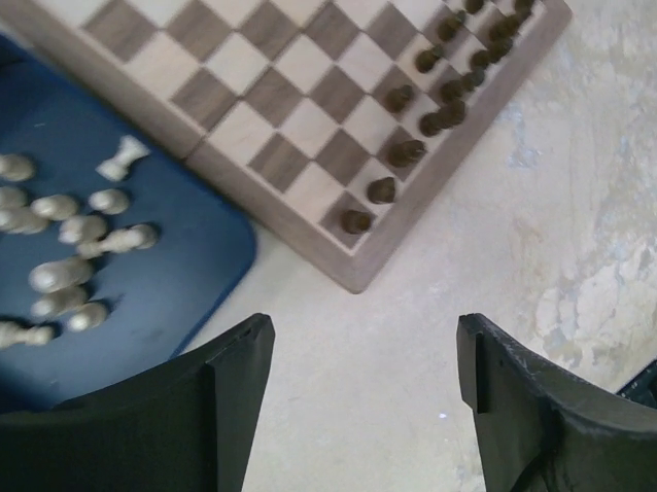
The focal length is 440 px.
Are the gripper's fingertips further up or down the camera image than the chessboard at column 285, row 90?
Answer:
The gripper's fingertips are further down in the camera image.
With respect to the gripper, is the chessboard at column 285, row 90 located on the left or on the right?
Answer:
It's left for the chessboard at column 285, row 90.
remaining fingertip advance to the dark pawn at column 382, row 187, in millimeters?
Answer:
About 147 mm.
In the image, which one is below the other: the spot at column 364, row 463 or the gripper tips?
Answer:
The spot at column 364, row 463 appears below the gripper tips in the image.
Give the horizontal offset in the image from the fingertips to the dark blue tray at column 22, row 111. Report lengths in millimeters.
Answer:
216 mm to the left.
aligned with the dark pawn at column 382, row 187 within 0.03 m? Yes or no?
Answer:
no
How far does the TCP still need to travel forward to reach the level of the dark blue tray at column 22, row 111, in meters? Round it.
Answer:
Around 0.16 m forward.
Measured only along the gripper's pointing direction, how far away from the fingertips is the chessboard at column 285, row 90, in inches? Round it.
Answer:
8 in ahead.
